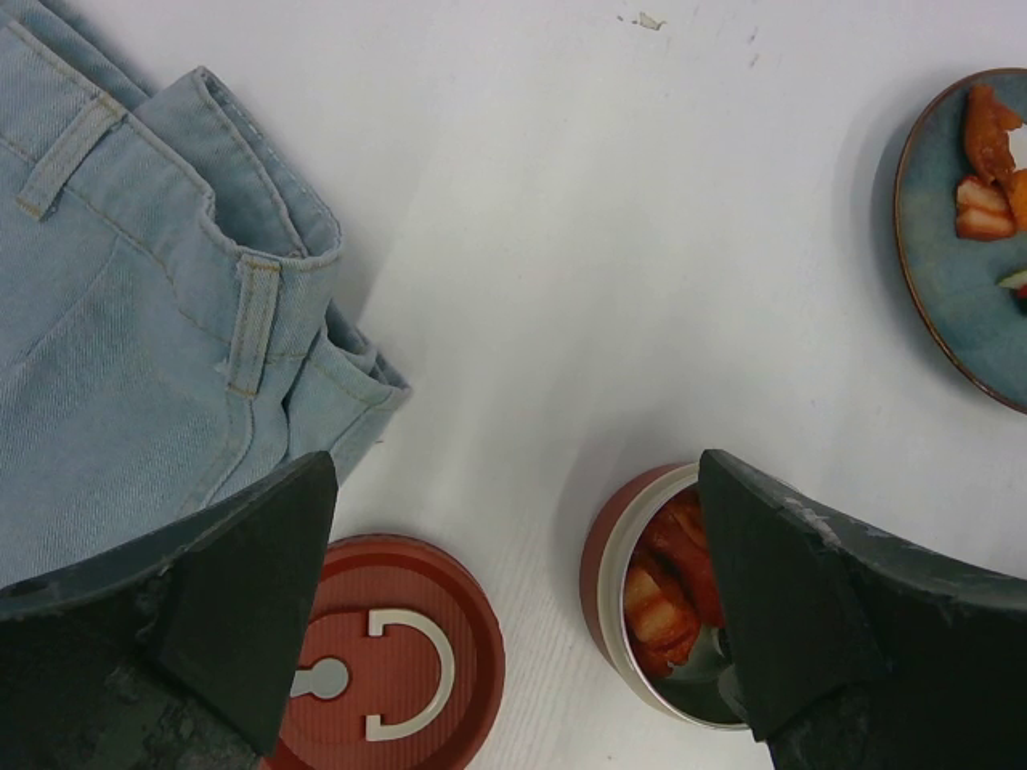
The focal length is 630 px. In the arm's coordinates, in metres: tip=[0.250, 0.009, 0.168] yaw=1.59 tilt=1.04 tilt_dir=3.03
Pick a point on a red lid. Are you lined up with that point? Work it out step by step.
Red lid: pixel (397, 688)
Where the gripper would land if lowered straight down: (447, 471)
Gap right in the picture ≈ -0.023 m
Gap up in the picture ≈ -0.093 m
Picture right, in the arm's axes = (cos(yaw), sin(yaw)) = (cos(1.59), sin(1.59)) = (-0.019, 1.000)
Picture up, in the arm's axes = (-sin(yaw), cos(yaw)) = (-1.000, -0.019)
Move = gap right * picture right + gap up * picture up = -0.023 * (-0.019, 1.000) + (-0.093) * (-1.000, -0.019) = (0.093, -0.021) m
Target = tip + move = (0.250, 0.009) + (0.093, -0.021) = (0.343, -0.012) m
Distance to move = sqrt(0.093^2 + (-0.021)^2) = 0.095 m
Lined up (within 0.02 m)? 0.095 >= 0.02, so no
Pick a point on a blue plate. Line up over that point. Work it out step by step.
Blue plate: pixel (974, 320)
Where the gripper would land if lowered straight down: (447, 471)
Gap right in the picture ≈ 0.307 m
Gap up in the picture ≈ 0.085 m
Picture right, in the arm's axes = (cos(yaw), sin(yaw)) = (cos(1.59), sin(1.59)) = (-0.019, 1.000)
Picture up, in the arm's axes = (-sin(yaw), cos(yaw)) = (-1.000, -0.019)
Move = gap right * picture right + gap up * picture up = 0.307 * (-0.019, 1.000) + 0.085 * (-1.000, -0.019) = (-0.091, 0.305) m
Target = tip + move = (0.250, 0.009) + (-0.091, 0.305) = (0.159, 0.314) m
Distance to move = sqrt((-0.091)^2 + 0.305^2) = 0.318 m
Lined up before moving (within 0.02 m)? 0.318 >= 0.02, so no
